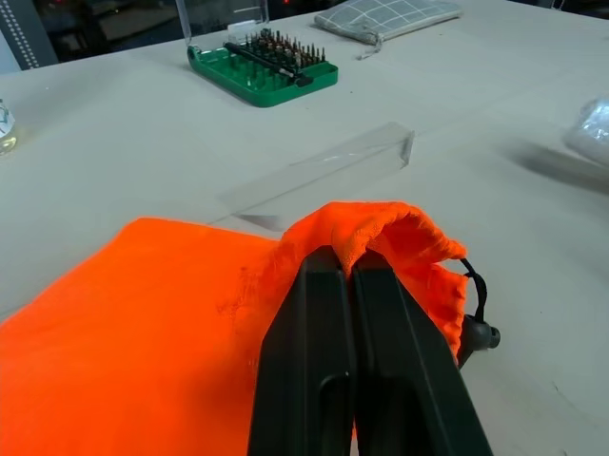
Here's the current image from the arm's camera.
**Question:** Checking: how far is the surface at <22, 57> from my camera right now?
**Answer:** approx. 0.594 metres

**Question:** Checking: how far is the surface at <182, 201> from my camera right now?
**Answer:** approx. 0.257 metres

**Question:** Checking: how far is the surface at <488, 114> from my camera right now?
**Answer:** approx. 0.345 metres

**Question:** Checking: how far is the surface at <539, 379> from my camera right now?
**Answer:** approx. 0.155 metres

